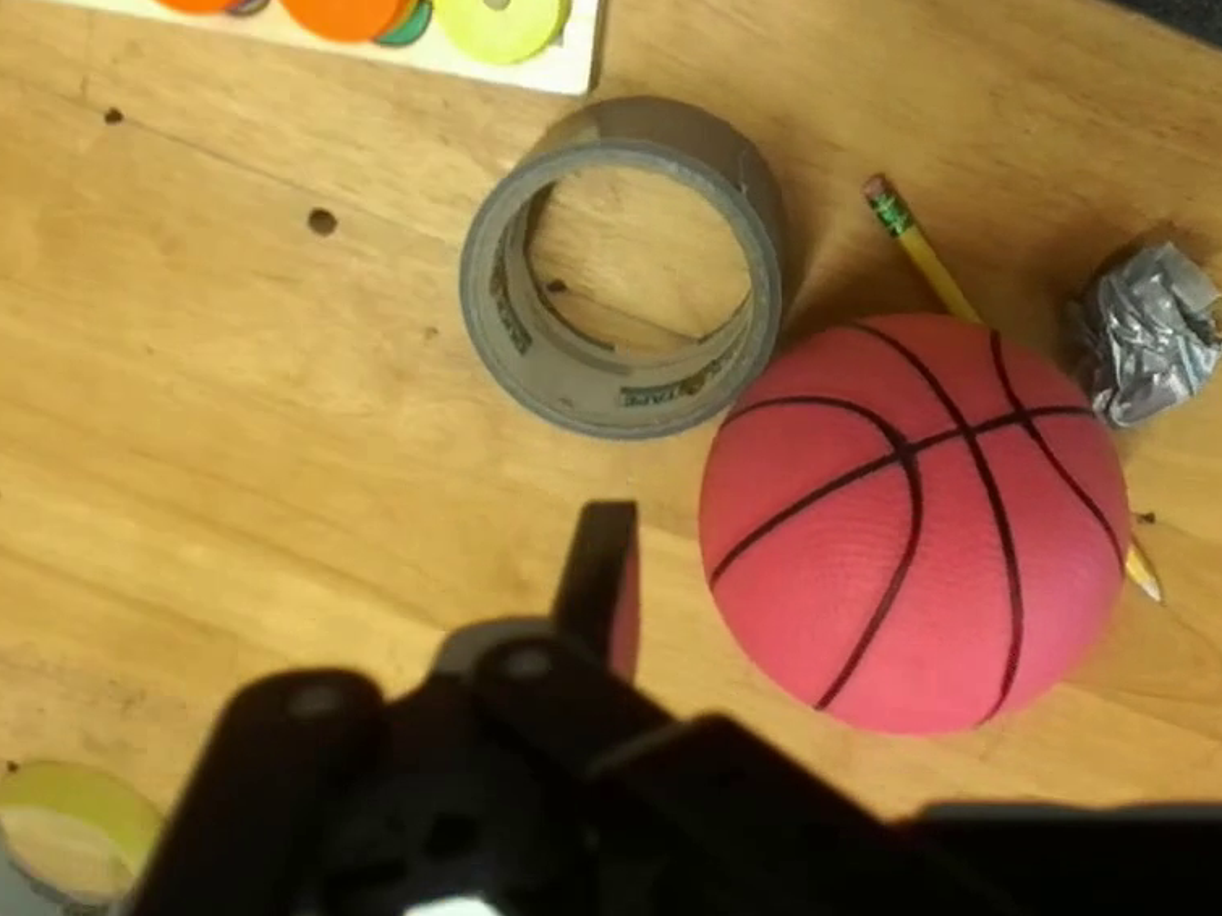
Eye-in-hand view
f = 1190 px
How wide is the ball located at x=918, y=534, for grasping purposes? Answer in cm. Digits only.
11.2
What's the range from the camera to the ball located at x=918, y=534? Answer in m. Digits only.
0.281
